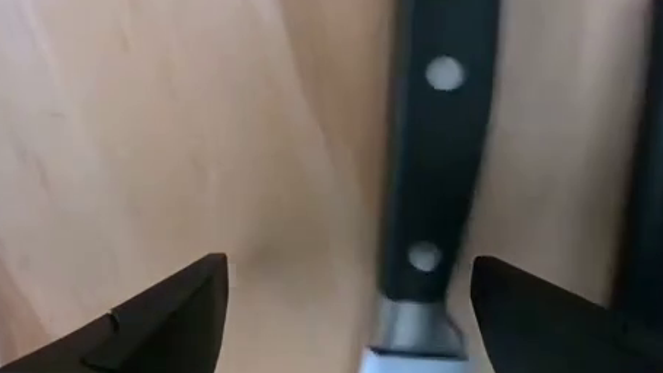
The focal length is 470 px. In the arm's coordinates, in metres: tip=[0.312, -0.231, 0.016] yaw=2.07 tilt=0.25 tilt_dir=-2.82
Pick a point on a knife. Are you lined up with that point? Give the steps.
Knife: at (414, 360)
Going straight down, the gripper lands at: (350, 279)
Error right in the picture ≈ 0.014 m
Error up in the picture ≈ -0.017 m
Picture right, in the arm's axes = (cos(yaw), sin(yaw)) = (cos(2.07), sin(2.07)) = (-0.479, 0.878)
Picture up, in the arm's axes = (-sin(yaw), cos(yaw)) = (-0.878, -0.479)
Move = error right * picture right + error up * picture up = 0.014 * (-0.479, 0.878) + (-0.017) * (-0.878, -0.479) = (0.008, 0.020) m
Goal = tip + move = (0.312, -0.231) + (0.008, 0.020) = (0.320, -0.211) m
Distance to move = sqrt(0.008^2 + 0.020^2) = 0.022 m
Lined up (within 0.02 m)? 0.022 >= 0.02, so no
